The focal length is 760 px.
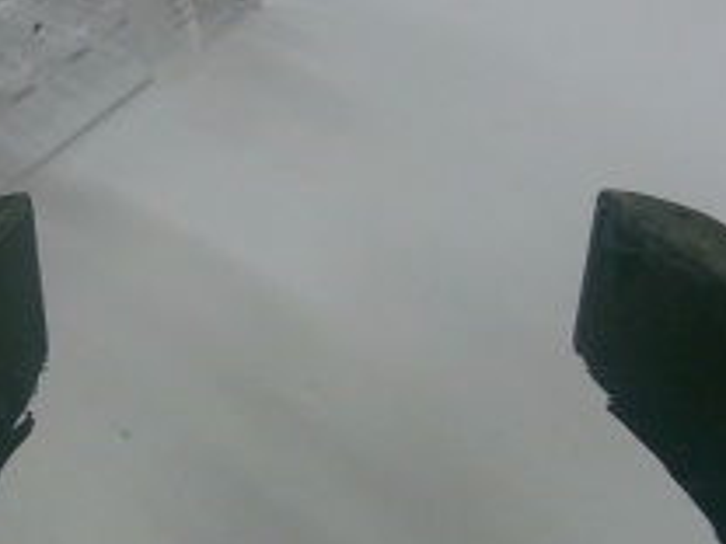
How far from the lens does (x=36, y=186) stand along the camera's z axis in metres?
0.23

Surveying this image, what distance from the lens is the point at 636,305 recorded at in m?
0.09

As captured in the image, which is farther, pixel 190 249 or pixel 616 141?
pixel 616 141

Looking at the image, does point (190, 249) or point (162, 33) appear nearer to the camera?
point (190, 249)

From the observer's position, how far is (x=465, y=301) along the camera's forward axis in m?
0.21

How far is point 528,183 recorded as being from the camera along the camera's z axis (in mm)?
240

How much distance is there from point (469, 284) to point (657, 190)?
2.78 inches

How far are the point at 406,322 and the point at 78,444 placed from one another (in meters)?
0.09

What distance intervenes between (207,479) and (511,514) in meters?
0.07

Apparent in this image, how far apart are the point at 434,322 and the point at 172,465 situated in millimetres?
77

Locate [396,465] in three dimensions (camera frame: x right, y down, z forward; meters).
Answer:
(0.007, 0.044, 0.178)

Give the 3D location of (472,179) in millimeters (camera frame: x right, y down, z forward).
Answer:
(33, -29, 239)

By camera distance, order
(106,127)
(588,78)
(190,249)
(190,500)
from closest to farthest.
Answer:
(190,500) → (190,249) → (106,127) → (588,78)

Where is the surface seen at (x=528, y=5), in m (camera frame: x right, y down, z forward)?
(0.063, -0.104, 0.303)

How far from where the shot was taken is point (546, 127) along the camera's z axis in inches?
10.11

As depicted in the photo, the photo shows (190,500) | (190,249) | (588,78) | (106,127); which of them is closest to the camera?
(190,500)

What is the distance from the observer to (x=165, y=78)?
264mm

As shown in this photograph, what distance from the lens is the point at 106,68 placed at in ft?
0.86

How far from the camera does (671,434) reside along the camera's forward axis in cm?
9.1

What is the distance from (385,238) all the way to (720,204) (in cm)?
10.0

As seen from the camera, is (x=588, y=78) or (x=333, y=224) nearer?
(x=333, y=224)

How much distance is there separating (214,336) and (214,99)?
0.10 meters

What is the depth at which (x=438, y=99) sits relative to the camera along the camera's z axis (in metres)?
0.26
